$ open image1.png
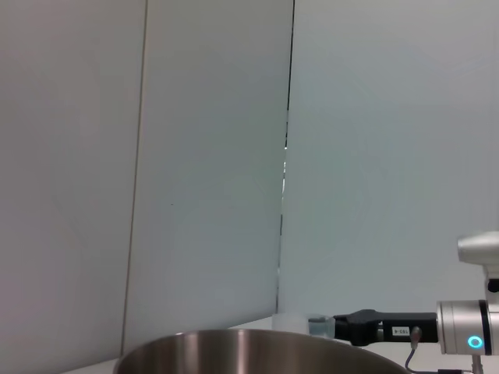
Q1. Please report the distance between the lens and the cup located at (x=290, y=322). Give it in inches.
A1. 34.5

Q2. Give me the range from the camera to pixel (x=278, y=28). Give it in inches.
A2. 36.3

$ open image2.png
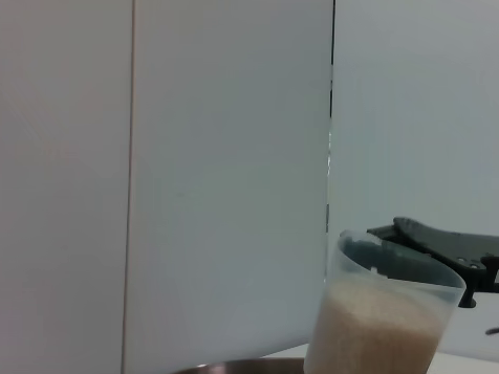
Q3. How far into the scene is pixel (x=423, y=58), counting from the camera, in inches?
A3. 34.1

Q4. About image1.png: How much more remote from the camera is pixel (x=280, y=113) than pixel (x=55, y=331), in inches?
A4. 14.7

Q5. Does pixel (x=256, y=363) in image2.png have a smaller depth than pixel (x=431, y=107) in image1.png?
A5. yes

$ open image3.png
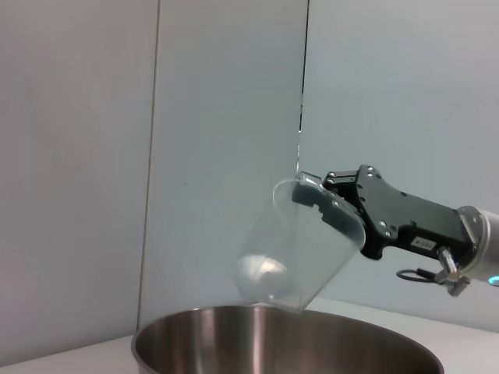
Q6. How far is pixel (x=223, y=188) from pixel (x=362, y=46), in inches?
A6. 15.0

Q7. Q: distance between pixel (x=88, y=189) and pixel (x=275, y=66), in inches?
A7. 17.4

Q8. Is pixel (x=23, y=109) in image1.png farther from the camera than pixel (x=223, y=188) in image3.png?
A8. no

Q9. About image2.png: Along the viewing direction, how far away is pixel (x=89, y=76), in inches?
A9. 23.9

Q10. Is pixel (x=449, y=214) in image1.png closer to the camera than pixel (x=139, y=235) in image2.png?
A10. no

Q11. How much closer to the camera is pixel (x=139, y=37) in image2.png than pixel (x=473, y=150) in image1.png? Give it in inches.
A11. 4.6

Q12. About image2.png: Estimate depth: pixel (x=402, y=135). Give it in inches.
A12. 34.8

